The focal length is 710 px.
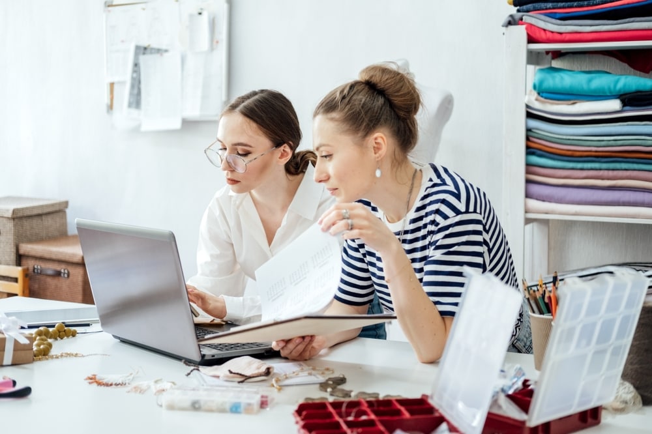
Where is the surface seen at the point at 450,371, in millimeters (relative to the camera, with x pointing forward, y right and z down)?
(907, 159, 197)

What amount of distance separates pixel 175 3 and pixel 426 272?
2051mm

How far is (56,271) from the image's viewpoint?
9.65ft

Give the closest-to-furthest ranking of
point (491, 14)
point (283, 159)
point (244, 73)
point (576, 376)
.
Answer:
point (576, 376) → point (283, 159) → point (491, 14) → point (244, 73)

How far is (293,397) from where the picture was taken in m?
1.09

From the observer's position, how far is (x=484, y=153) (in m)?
2.43

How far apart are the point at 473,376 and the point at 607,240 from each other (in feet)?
4.99

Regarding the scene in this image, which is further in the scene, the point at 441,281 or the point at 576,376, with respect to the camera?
the point at 441,281

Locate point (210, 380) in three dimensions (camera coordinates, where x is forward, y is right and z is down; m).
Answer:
(1.16, -0.19, 0.27)

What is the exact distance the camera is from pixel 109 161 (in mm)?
3305

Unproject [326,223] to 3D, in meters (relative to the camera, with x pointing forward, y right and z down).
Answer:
(1.21, 0.00, 0.01)

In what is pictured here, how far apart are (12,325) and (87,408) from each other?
0.37 m

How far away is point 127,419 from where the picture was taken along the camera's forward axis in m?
1.00

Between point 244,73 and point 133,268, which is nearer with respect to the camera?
point 133,268

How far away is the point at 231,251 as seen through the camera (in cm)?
200

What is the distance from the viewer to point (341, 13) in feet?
8.75

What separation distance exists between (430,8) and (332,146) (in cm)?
123

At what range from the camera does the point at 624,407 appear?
1.01 meters

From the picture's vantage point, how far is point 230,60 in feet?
9.53

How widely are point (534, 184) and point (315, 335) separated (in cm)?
93

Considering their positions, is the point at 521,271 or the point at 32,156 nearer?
the point at 521,271

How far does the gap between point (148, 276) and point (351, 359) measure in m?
0.39

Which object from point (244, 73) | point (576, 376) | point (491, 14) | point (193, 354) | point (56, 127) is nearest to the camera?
point (576, 376)
